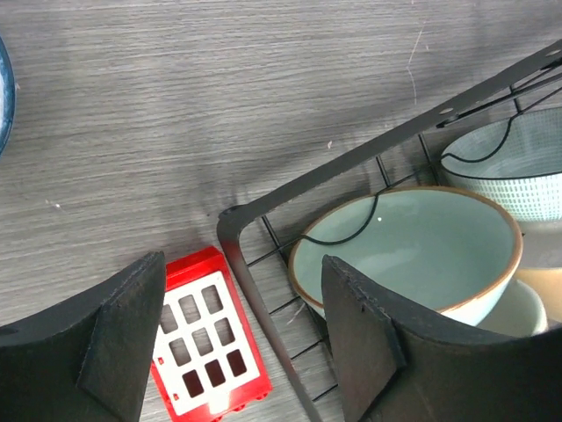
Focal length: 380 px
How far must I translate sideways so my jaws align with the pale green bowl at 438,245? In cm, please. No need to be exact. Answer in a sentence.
It comes to 11 centimetres right.
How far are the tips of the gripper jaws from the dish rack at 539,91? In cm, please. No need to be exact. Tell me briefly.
31 centimetres from the fingertips.
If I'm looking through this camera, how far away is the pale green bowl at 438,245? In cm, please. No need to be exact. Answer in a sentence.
The camera is 22 centimetres from the pale green bowl at 438,245.
